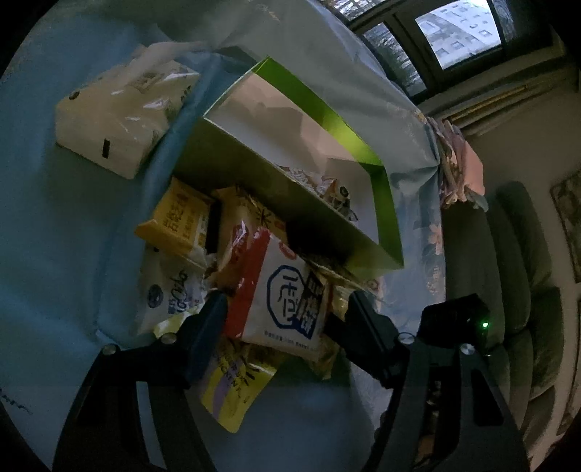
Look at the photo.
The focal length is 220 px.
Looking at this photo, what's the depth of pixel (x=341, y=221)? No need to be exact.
Around 0.19 m
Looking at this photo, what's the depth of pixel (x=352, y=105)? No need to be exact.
Around 0.43 m
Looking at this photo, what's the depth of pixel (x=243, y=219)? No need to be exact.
Around 0.14 m
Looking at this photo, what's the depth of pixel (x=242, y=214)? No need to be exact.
Around 0.14 m
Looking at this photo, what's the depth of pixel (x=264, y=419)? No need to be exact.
Around 0.13 m
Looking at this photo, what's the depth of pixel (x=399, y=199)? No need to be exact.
Around 0.56 m
